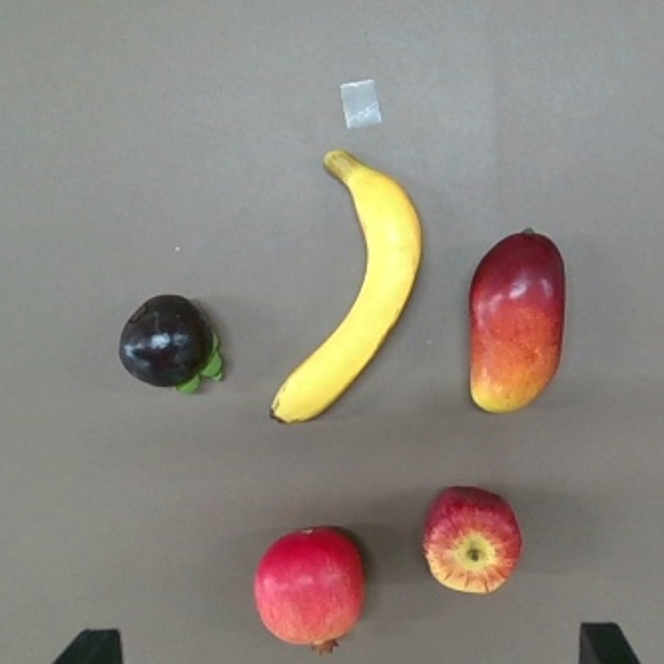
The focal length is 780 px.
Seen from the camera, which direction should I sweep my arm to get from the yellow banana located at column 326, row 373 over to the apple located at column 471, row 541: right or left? right
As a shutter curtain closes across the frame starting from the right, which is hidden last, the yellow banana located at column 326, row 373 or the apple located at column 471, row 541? the yellow banana
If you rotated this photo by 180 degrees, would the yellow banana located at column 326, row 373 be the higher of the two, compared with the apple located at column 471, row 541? no
